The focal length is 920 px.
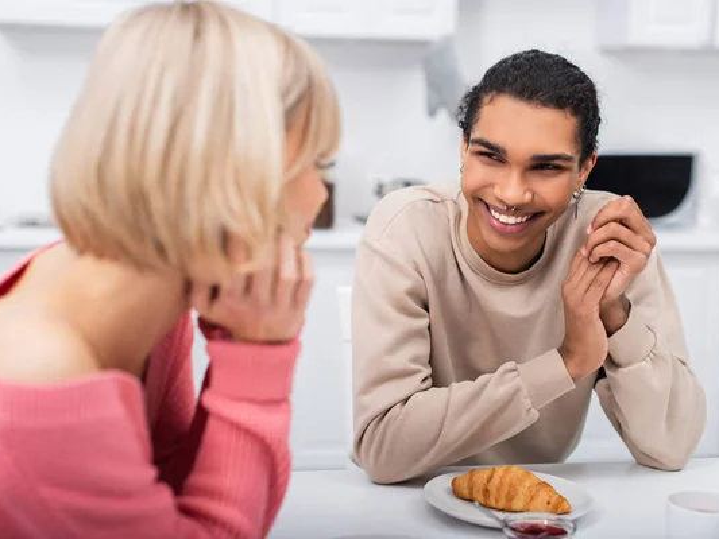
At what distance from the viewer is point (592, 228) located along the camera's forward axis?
4.59 feet

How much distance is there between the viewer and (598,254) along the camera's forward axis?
136 centimetres

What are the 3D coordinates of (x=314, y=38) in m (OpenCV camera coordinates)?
(-0.15, -0.80, 3.20)

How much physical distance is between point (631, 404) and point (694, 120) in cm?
246

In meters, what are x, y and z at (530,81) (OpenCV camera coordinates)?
(0.26, -0.29, 1.41)

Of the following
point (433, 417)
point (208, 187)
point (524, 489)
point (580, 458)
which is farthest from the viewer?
point (580, 458)

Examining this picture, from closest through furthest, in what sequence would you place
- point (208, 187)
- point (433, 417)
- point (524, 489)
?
point (208, 187) → point (524, 489) → point (433, 417)

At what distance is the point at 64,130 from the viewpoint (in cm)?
81

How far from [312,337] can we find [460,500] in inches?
72.0

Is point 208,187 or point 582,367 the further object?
point 582,367

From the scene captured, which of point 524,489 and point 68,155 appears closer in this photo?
point 68,155

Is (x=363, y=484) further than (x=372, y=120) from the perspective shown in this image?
No

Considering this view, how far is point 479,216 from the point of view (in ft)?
4.79

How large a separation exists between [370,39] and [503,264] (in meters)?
1.86

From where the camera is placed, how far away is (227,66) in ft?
2.60

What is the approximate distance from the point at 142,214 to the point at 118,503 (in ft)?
0.81

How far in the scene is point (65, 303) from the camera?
2.80 ft

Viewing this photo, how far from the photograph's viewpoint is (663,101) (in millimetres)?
3520

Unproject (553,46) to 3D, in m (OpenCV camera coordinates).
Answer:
(0.72, -0.83, 3.40)

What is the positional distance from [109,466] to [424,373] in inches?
26.1

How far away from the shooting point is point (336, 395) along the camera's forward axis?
296cm

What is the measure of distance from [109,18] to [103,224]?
2.33 metres

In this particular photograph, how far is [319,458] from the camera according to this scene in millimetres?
2976
